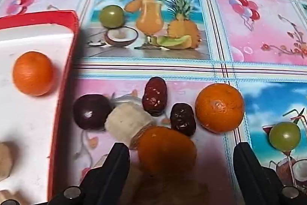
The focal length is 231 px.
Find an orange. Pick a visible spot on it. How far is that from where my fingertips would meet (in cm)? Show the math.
Where the fingertips would meet: at (180, 147), depth ≈ 13.1 cm
Orange: at (167, 150), depth ≈ 13.2 cm
Ahead = object depth - fingertip depth = 13.2 - 13.1 = 0.1 cm
Right of the fingertips ≈ -0.8 cm
Down from the fingertips ≈ 0.2 cm
Distance = √(ahead² + right² + down²) = √(0.1² + (-0.8)² + 0.2²) = 0.8 cm
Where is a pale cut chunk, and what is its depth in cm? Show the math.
Location: (129, 120)
Edges: (113, 137), (141, 106)
Span in the image = √((141 - 113)² + (137 - 106)²) = 42 px
Real span ≈ 2.8 cm
Depth = focal length × real span / span in the image = 231 × 2.8 / 42 = 15.4 cm
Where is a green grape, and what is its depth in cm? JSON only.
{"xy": [284, 136], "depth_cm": 16.1}
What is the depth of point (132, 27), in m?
0.230
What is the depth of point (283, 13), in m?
0.285
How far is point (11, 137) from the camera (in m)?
0.141
